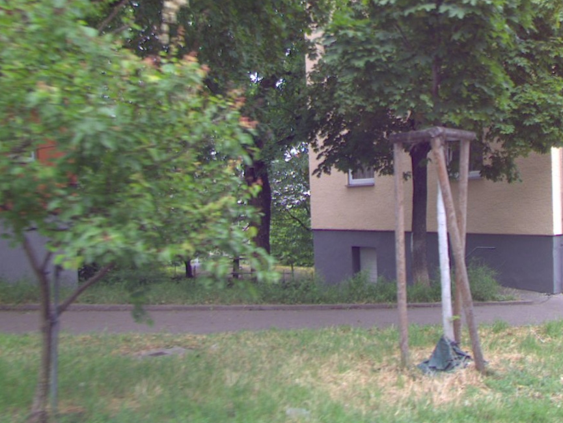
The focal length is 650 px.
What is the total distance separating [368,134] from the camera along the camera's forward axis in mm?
11251

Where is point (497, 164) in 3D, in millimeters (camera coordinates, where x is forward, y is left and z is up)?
(11569, -3916, 812)

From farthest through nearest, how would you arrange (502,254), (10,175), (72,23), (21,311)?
1. (502,254)
2. (21,311)
3. (10,175)
4. (72,23)

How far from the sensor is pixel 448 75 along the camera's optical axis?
5723mm

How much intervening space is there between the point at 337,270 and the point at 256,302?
319 inches

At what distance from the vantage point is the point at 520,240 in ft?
42.9

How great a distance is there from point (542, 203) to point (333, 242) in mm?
6718

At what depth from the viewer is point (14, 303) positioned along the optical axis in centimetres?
931

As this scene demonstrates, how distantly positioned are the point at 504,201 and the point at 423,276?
2937 mm

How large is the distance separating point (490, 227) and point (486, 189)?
80cm

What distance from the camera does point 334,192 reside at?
58.9ft

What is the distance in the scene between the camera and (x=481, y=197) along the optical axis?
13.8 m

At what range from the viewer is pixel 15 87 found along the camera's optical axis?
360 centimetres

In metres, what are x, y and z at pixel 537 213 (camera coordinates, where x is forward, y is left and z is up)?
(12.66, -5.11, -0.04)

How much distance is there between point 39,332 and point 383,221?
34.7 ft

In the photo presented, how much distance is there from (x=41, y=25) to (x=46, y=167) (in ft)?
2.11

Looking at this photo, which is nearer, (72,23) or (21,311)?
(72,23)

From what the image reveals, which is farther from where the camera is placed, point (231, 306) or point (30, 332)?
point (231, 306)

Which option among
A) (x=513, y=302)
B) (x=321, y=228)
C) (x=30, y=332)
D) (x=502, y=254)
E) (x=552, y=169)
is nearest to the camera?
(x=30, y=332)

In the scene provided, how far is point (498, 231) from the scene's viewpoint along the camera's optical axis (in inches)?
533

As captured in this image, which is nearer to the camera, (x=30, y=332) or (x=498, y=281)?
(x=30, y=332)

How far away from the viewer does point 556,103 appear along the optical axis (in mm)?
9146

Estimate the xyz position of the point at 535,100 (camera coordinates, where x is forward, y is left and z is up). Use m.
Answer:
(9.31, -3.72, 1.54)
